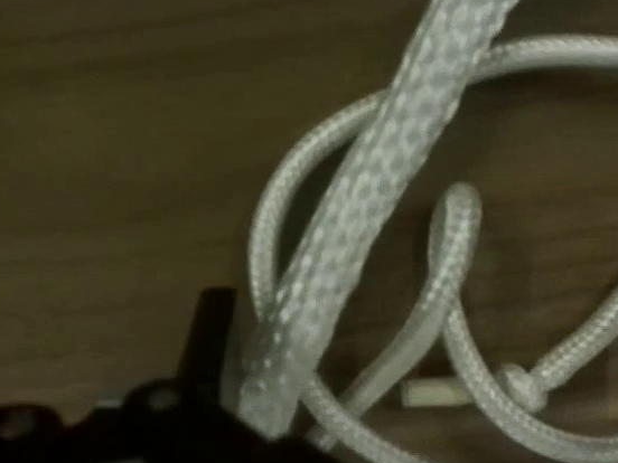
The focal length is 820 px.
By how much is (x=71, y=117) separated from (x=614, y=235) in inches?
4.70

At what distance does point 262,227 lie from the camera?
171mm

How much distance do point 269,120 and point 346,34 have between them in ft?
0.08

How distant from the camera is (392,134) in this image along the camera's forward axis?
154 millimetres

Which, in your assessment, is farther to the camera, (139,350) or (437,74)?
(139,350)

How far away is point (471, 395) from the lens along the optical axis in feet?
0.60

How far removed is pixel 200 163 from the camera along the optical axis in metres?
0.17

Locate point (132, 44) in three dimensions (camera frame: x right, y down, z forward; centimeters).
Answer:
(-3.6, -3.8, 16.6)

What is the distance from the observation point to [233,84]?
0.553ft

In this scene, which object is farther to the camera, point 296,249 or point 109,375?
point 109,375

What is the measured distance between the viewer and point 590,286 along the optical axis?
18.4 centimetres

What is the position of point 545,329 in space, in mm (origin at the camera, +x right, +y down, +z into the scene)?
(53, 22, 186)

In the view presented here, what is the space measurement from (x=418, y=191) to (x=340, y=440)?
5.9cm

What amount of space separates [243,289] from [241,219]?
16 mm

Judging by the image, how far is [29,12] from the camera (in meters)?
0.16

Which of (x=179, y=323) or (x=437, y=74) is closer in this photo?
(x=437, y=74)

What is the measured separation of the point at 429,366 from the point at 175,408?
87 mm

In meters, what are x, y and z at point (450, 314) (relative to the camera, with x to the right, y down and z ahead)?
(0.030, 0.018, 0.178)

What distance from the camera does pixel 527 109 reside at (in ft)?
0.57

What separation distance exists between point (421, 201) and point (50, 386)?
92 millimetres

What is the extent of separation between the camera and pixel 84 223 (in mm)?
175
